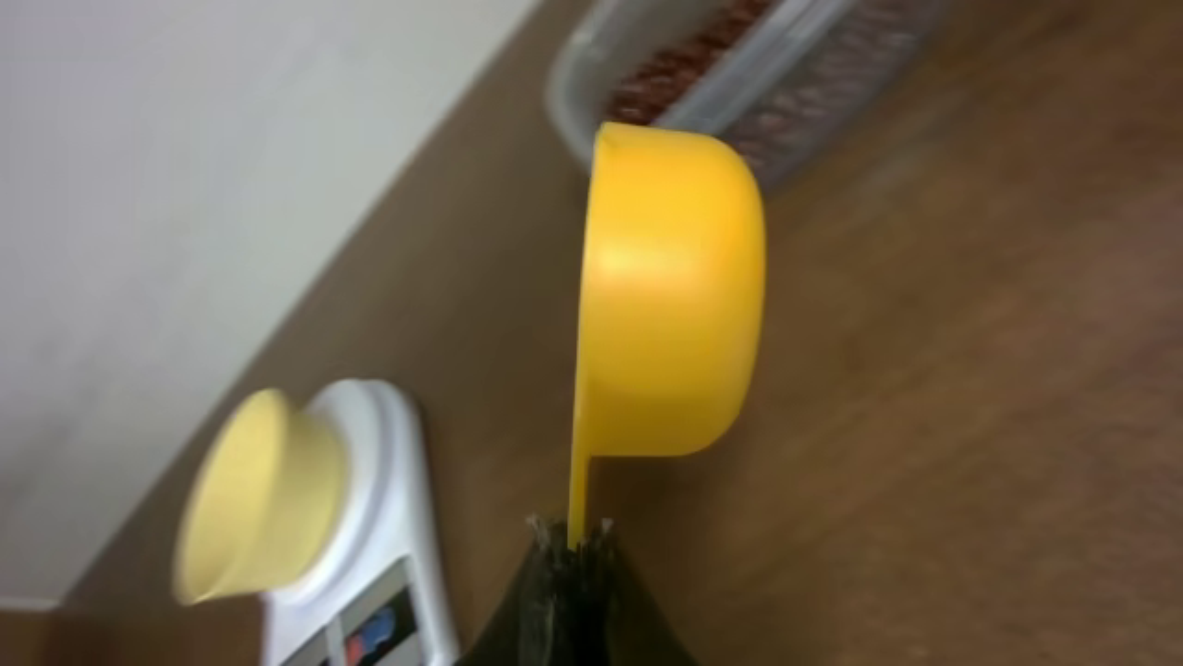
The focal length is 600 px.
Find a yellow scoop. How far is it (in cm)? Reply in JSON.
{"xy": [671, 302], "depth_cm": 9.1}
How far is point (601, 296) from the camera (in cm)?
9.1
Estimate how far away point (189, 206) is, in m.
0.574
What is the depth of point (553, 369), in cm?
32.2
